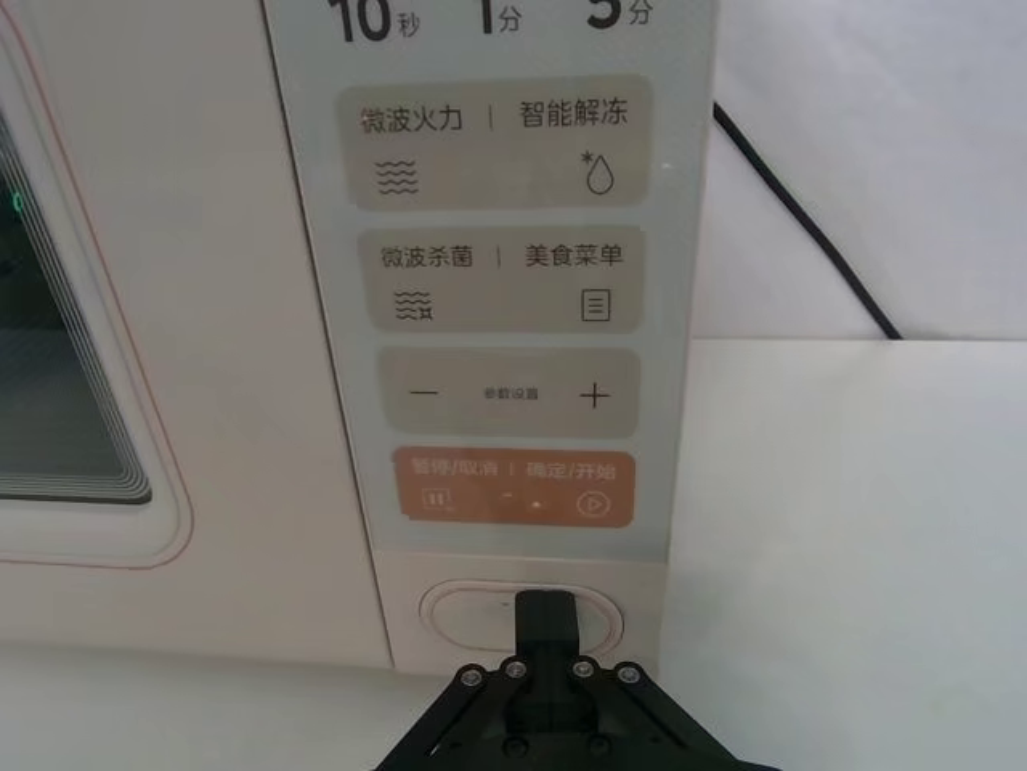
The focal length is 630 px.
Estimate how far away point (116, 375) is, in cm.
15.3
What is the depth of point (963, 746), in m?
0.183
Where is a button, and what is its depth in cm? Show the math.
Position in the image: (446, 392)
Endpoints: (382, 393), (637, 393)
Span in the image = 637 − 382 = 255 px
True span ≈ 5.7 cm
Depth = focal length × true span / span in the image = 630 × 5.7 / 255 = 14.1 cm
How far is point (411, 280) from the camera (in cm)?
13.0
